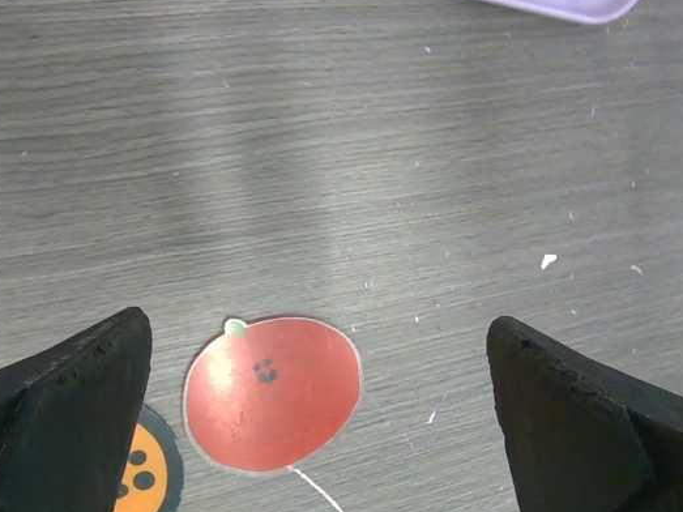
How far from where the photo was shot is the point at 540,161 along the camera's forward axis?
0.30m

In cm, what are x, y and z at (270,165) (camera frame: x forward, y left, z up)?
(25.0, 3.1, 4.0)

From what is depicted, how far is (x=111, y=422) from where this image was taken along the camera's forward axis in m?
0.12

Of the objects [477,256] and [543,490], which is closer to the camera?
[543,490]

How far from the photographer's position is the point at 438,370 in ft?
0.99

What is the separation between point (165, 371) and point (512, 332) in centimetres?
17.3

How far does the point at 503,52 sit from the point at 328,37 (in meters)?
0.09

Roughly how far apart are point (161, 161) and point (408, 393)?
0.17 meters

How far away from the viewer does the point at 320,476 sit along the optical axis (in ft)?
0.95

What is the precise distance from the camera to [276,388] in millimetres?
271

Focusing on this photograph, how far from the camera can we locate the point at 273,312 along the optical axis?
0.26 m

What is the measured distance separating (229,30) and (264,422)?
0.18 metres

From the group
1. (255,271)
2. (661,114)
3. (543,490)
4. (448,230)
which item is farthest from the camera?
(661,114)

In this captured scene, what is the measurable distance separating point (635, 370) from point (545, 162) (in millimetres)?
150

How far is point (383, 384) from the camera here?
29.2cm

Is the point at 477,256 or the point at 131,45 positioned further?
the point at 477,256

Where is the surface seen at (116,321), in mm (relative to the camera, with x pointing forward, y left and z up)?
(131, 53, -15)

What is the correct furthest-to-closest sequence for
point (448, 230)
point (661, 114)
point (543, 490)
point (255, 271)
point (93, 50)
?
1. point (661, 114)
2. point (448, 230)
3. point (255, 271)
4. point (93, 50)
5. point (543, 490)

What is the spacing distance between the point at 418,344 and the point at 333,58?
147 mm

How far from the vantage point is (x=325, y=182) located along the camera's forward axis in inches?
10.23

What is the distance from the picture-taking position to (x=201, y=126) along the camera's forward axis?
23.7cm

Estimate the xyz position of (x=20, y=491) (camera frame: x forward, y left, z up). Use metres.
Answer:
(0.085, 0.049, -0.036)

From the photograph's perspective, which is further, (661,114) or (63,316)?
(661,114)
